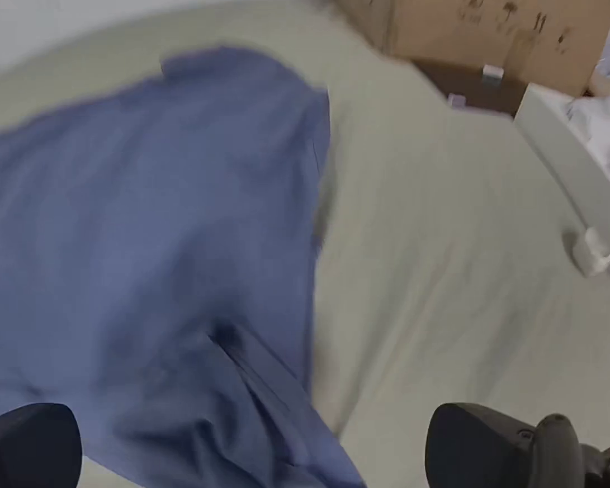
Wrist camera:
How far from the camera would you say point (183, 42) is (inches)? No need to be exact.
The camera is 21 in from point (183, 42).
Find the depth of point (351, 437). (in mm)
Approximately 172 mm.
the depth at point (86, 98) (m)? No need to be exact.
Its depth is about 0.41 m.
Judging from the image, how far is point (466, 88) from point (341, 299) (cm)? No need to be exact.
Just about 44 cm.
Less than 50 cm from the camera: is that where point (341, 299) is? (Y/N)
Y
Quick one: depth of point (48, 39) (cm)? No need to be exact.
It's about 73 cm away.
